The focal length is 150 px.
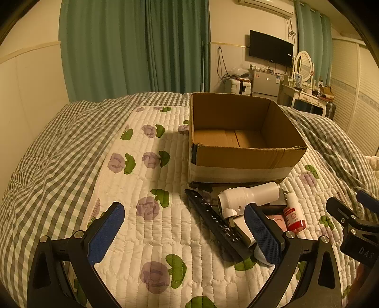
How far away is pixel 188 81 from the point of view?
196.1 centimetres

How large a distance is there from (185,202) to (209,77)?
212.1cm

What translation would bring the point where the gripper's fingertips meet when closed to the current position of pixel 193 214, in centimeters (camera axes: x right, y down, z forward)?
(1.6, 4.8, 8.7)

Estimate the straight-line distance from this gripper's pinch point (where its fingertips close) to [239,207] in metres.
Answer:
0.100

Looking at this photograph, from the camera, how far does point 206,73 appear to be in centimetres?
184.6

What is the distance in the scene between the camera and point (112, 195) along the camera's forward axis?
21.2cm

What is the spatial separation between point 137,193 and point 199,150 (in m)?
0.133

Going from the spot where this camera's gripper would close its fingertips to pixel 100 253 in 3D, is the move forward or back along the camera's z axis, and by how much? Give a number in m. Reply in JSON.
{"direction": "back", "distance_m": 0.070}

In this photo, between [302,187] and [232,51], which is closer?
[302,187]

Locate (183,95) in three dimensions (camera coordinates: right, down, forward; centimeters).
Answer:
(-0.2, -29.1, 59.3)

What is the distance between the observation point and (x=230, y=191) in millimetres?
200

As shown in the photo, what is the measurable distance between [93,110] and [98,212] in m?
0.448

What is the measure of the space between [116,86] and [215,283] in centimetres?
149.9

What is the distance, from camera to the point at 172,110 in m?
0.466

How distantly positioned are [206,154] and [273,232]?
15.5 centimetres

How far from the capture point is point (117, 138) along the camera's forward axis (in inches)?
11.84

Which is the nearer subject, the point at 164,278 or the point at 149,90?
the point at 164,278

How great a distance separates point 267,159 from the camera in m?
0.209

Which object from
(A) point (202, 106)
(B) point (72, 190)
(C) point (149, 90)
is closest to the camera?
(B) point (72, 190)

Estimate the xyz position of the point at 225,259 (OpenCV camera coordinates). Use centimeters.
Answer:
(5.7, 13.3, 16.0)

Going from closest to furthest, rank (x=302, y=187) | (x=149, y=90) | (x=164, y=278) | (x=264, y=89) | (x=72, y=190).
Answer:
(x=164, y=278) < (x=72, y=190) < (x=302, y=187) < (x=264, y=89) < (x=149, y=90)

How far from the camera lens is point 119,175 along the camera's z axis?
0.244 metres

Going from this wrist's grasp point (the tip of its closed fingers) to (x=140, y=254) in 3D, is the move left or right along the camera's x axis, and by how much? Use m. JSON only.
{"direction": "left", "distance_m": 0.062}

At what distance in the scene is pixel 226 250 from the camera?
6.72 inches

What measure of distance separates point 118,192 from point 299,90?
2.175 metres

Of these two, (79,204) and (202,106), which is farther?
(202,106)

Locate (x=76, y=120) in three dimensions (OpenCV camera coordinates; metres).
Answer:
(-0.333, -0.127, 0.348)
